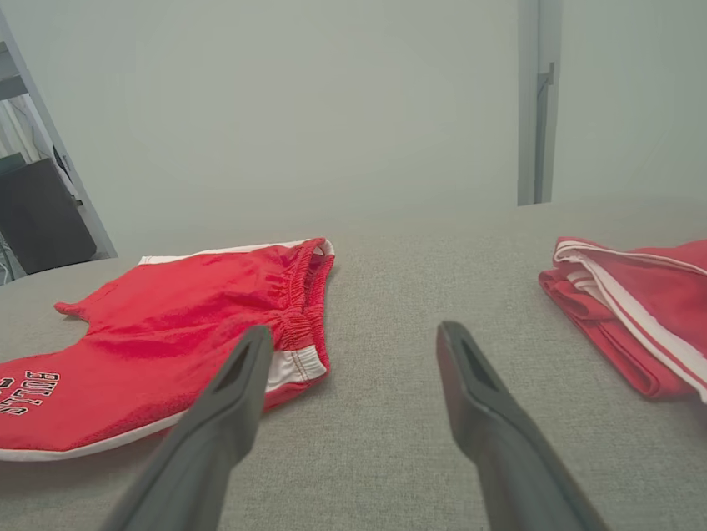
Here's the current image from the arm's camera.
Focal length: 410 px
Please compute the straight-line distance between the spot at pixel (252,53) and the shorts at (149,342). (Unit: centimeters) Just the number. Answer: 64.6
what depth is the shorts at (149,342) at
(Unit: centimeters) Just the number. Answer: 33.2
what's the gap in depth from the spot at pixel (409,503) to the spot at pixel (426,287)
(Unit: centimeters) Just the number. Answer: 15.8
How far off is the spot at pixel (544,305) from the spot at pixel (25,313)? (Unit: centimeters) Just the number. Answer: 58.2
